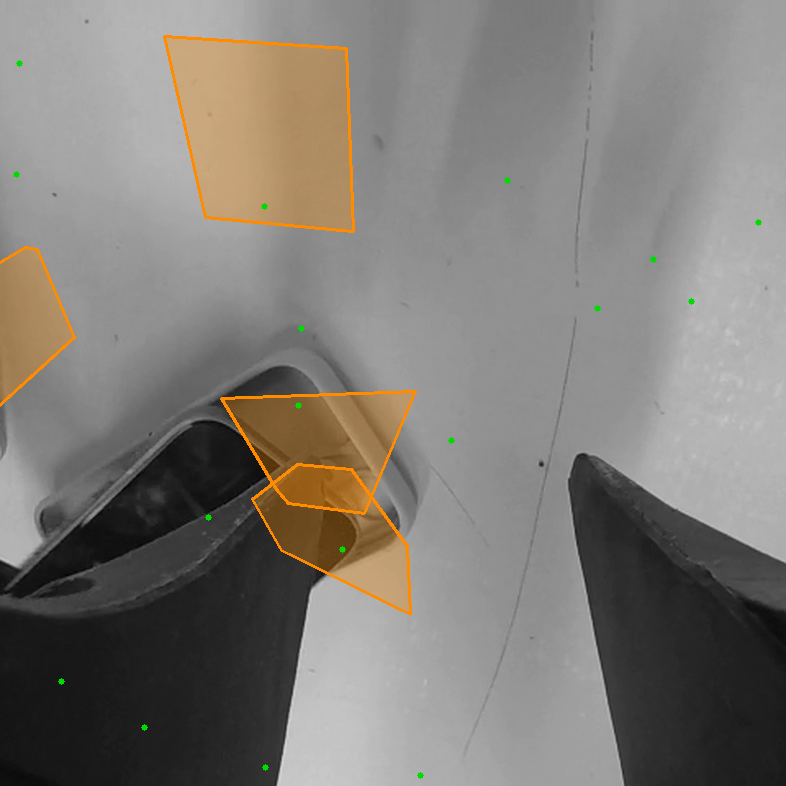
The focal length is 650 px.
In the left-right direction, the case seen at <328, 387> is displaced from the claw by 4 cm to the left.
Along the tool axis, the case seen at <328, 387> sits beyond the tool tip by 5 cm.
